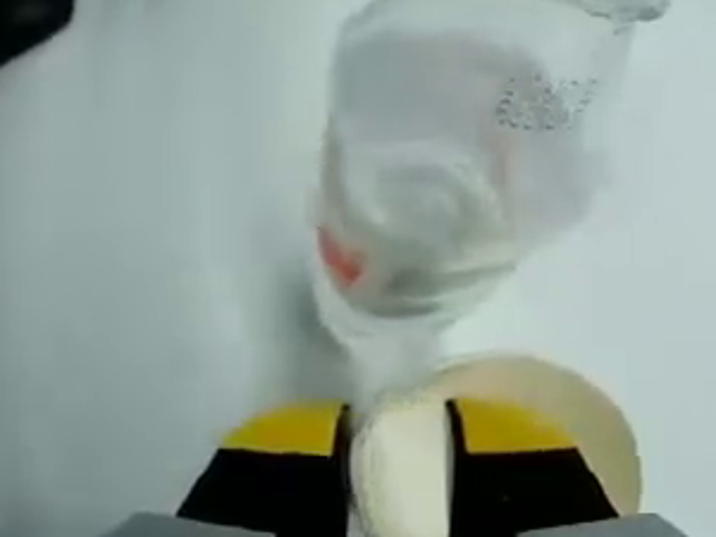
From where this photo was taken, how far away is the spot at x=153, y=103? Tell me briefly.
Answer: Approximately 8.4 in.
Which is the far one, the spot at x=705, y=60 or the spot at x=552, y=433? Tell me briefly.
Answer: Looks like the spot at x=705, y=60.
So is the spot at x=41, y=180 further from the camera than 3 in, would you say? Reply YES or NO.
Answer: YES
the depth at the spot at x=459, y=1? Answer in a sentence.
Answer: It's roughly 2.5 in from the lens.
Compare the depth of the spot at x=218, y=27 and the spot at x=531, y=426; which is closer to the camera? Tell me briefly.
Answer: Closer: the spot at x=531, y=426
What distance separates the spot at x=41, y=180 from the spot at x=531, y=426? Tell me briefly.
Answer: Roughly 8.3 in.
